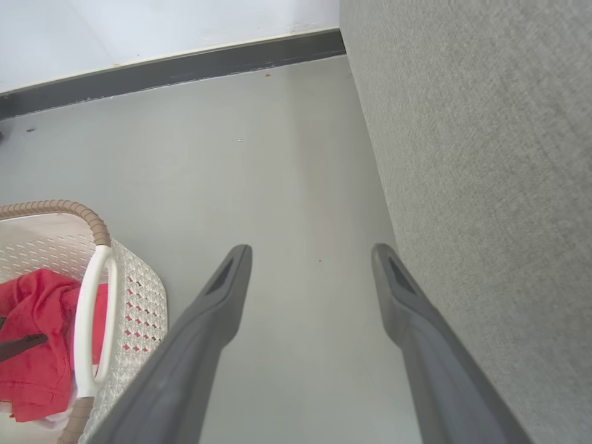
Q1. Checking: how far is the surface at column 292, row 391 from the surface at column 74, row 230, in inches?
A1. 11.2

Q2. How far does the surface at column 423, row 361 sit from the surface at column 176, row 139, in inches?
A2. 21.7

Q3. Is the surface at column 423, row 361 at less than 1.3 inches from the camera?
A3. Nope.

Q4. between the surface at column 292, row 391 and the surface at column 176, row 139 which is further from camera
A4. surface at column 176, row 139

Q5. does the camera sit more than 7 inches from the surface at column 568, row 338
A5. Nope.

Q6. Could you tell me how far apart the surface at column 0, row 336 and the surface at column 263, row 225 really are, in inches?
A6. 12.6

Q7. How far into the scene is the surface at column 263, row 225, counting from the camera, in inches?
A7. 17.0

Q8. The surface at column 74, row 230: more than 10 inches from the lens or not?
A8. Yep.

